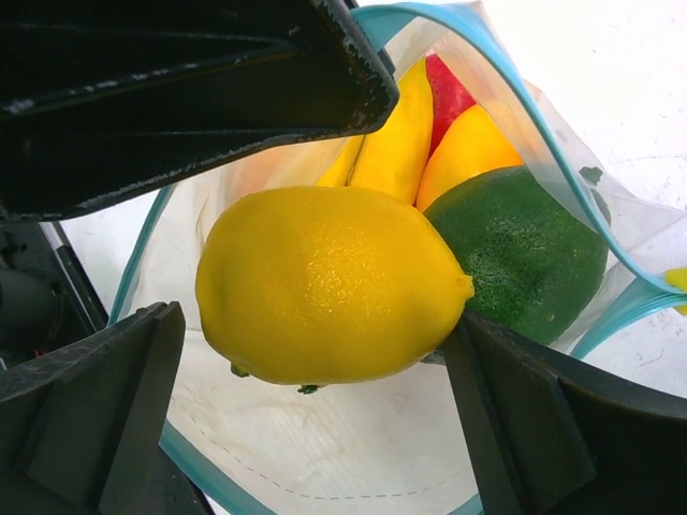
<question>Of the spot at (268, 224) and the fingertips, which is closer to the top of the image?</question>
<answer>The spot at (268, 224).</answer>
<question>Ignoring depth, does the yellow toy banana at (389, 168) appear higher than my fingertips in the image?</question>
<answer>Yes.</answer>
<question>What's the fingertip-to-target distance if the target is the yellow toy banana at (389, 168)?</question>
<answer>4.2 inches.</answer>
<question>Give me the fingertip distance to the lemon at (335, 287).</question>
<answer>1.5 inches.</answer>
